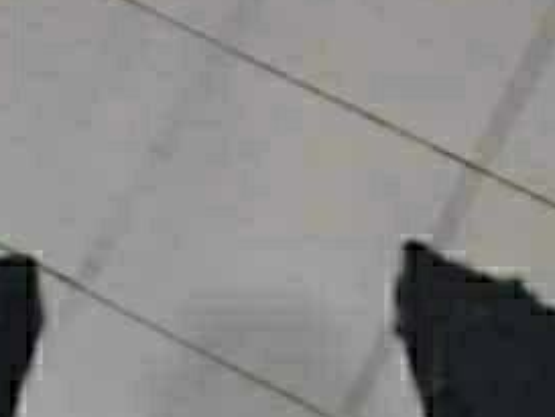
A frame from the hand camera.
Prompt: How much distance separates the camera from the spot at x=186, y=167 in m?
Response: 1.24

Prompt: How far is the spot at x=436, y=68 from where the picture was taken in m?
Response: 1.27

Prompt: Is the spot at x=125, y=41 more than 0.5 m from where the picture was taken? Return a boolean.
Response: true

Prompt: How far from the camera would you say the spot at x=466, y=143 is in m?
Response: 1.25

